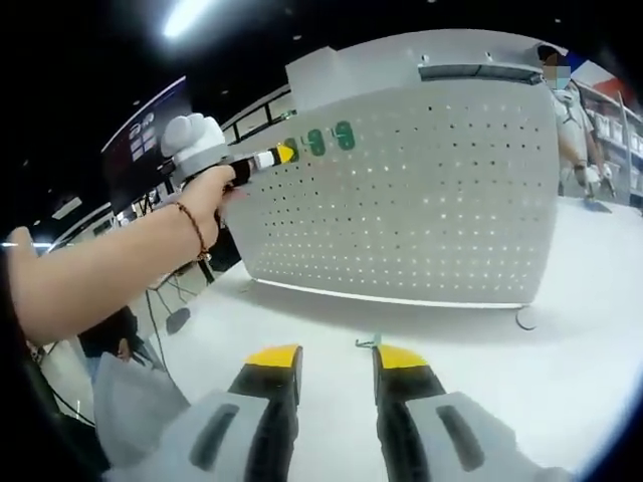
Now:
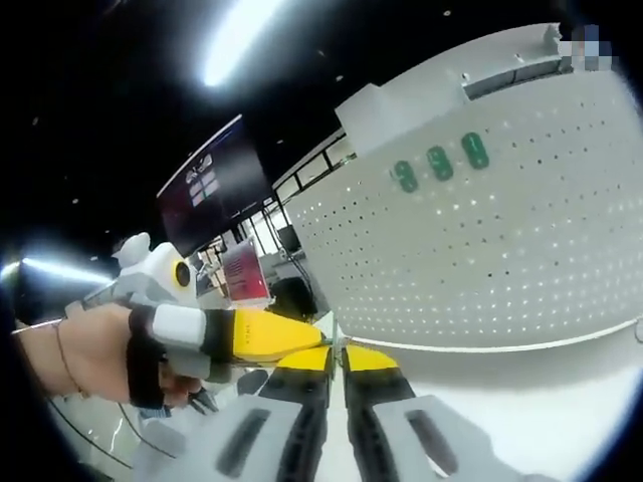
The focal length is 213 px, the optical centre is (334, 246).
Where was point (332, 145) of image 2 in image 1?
[275, 99]
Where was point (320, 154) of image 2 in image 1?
[263, 107]
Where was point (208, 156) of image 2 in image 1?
[150, 114]
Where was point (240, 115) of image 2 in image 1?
[185, 76]
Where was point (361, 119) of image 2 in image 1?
[309, 78]
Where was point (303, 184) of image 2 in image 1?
[241, 135]
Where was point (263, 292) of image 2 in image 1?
hidden
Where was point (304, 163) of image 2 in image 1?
[245, 114]
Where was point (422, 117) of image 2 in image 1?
[371, 86]
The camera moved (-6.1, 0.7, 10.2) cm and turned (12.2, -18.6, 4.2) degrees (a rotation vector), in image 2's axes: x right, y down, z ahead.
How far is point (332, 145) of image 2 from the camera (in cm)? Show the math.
Same point in image 1: (275, 99)
Lens distortion: too large to triangulate
Estimated depth ≈ 388.5 cm
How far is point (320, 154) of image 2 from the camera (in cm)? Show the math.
Same point in image 1: (263, 107)
Lens distortion: too large to triangulate
Estimated depth ≈ 413.6 cm
